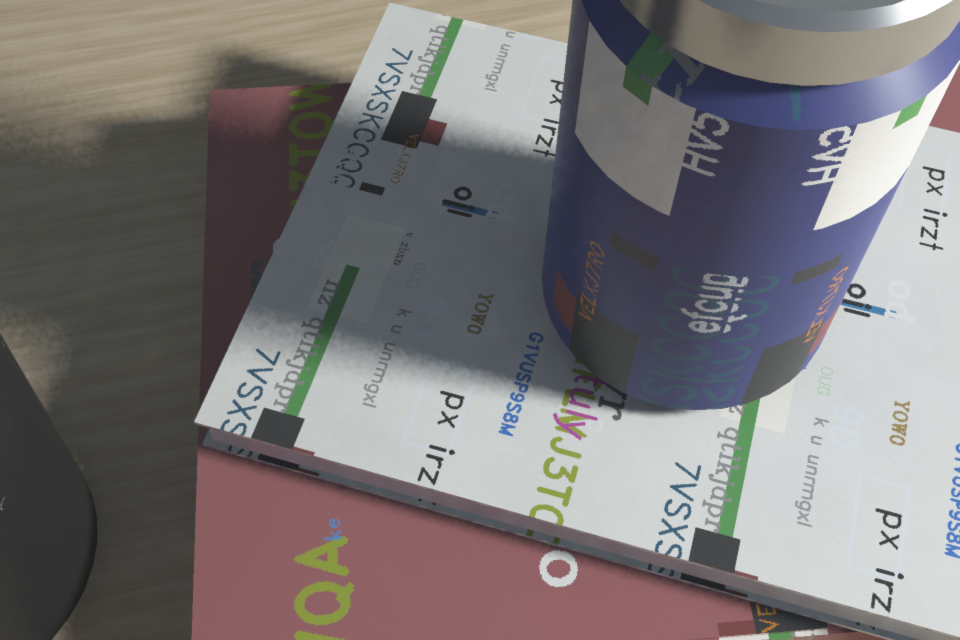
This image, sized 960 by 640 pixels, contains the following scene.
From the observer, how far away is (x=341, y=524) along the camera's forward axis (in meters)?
0.273

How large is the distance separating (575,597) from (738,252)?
88 millimetres

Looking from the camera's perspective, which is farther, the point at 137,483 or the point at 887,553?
the point at 137,483

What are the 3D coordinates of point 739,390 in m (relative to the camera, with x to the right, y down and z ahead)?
(0.054, 0.015, 0.264)

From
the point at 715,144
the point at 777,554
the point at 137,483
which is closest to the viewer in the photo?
the point at 715,144

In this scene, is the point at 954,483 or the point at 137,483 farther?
the point at 137,483

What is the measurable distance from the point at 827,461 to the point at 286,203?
0.477 feet

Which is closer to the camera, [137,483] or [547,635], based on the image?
[547,635]

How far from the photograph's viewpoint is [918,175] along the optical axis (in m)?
0.312

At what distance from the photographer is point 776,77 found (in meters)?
0.186

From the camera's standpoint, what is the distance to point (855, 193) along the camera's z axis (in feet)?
0.690

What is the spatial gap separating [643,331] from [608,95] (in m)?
0.059

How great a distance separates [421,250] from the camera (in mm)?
297

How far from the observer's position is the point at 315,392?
27.6cm

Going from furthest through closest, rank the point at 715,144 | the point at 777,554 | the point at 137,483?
1. the point at 137,483
2. the point at 777,554
3. the point at 715,144

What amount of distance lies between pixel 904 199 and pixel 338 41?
0.173m

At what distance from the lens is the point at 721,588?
266mm

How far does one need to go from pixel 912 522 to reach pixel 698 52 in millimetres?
126

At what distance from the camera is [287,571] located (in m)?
0.267

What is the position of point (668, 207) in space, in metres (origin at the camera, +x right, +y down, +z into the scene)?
(0.032, -0.019, 0.215)

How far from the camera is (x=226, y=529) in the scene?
0.272m

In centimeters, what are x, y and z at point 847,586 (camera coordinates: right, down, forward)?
(7.5, 5.4, 25.5)

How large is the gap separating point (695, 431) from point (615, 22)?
0.106 meters
